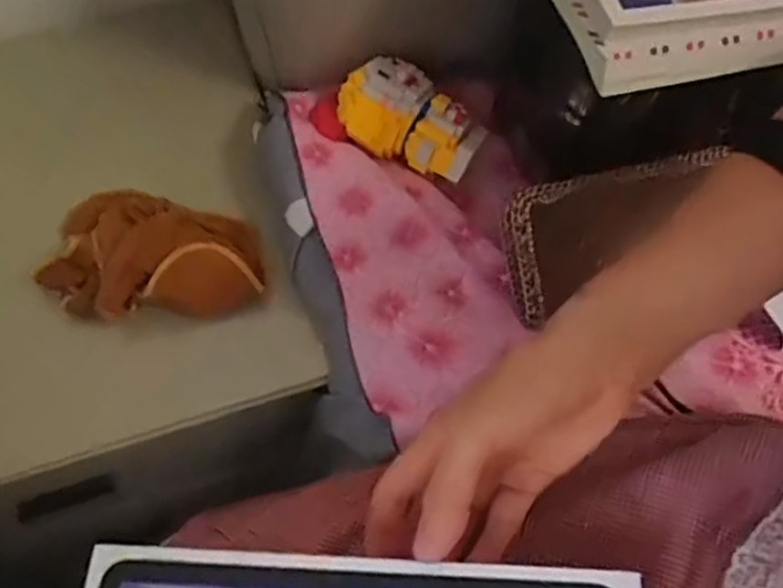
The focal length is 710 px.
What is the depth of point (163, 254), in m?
0.50
